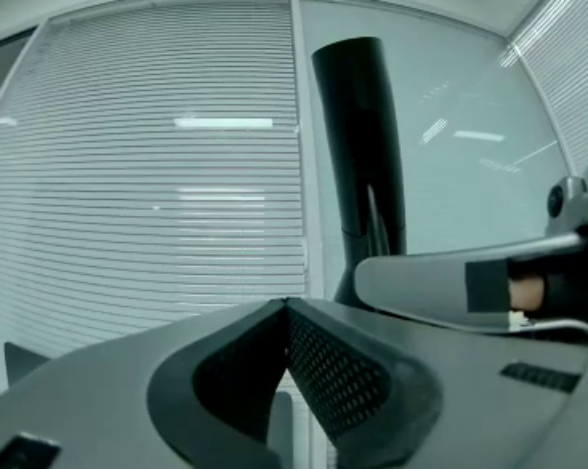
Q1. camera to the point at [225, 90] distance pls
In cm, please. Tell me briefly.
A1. Depth: 60.9cm.

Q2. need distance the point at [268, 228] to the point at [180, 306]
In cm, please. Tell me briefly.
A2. It's about 27.8cm.

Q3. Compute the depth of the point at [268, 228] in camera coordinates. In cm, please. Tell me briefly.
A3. Around 58.2cm.

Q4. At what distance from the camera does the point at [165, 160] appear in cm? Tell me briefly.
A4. 56.4cm.

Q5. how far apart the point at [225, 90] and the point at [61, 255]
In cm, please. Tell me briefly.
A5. Straight line: 65.8cm.

